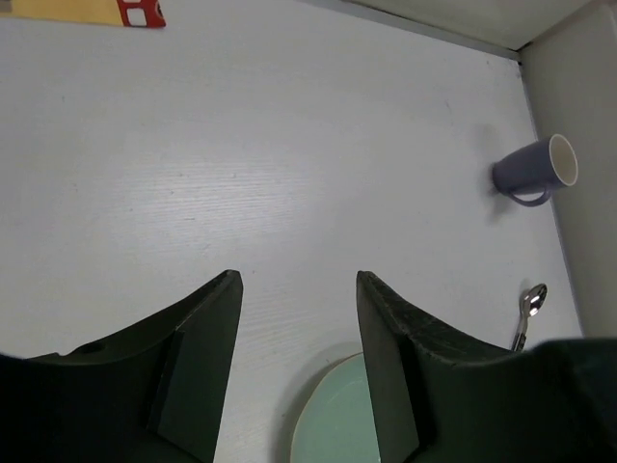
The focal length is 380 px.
The camera is separated from the spot at <110, 120> by 13.2 inches.
The spot at <215, 78> lies at roughly 15.7 inches from the camera.
The spot at <304, 118> has a depth from the camera of 17.7 inches.
The spot at <268, 309> has a depth from the camera of 15.2 inches.
In this image, the depth of the spot at <318, 126> is roughly 18.1 inches.
The distance between the lens and the spot at <260, 390> is 14.5 inches.
The distance from the camera to the spot at <4, 120> comes out to 11.6 inches.
As the crow flies, the spot at <318, 126> to the spot at <110, 120> is 9.0 inches.
